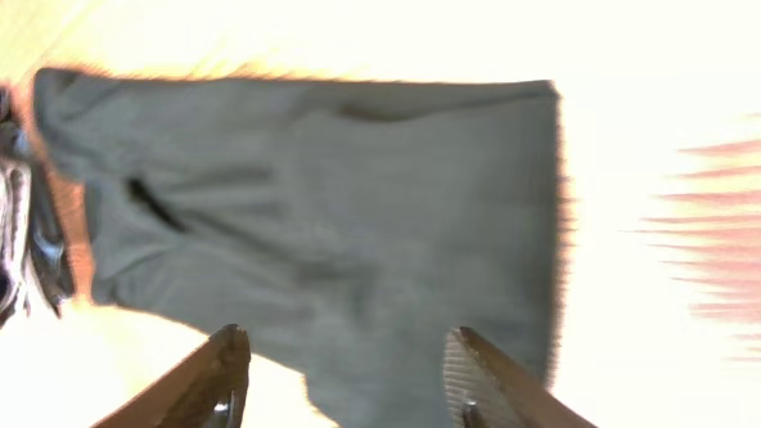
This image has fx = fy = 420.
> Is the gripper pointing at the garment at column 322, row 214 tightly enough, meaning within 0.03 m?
no
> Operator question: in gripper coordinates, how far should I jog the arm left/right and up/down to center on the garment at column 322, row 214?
left: 0.016 m, down: 0.051 m
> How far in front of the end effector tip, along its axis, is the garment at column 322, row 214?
approx. 0.167 m
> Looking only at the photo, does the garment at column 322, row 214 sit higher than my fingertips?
yes
